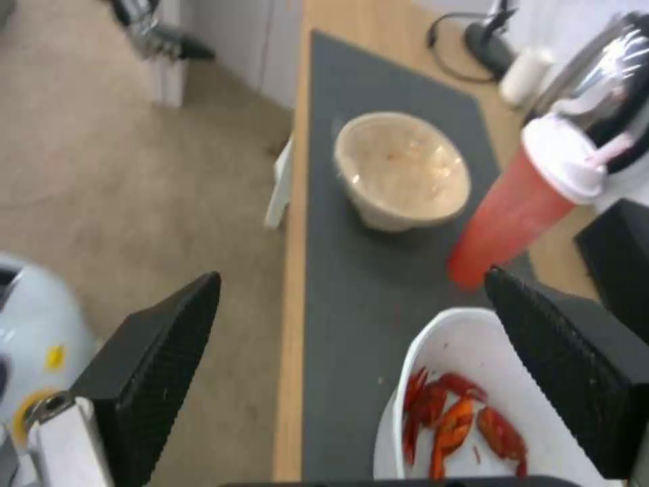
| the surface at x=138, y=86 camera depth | 142.9 cm. |
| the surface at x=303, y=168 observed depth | 47.7 cm. |
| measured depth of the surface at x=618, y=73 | 59.9 cm. |
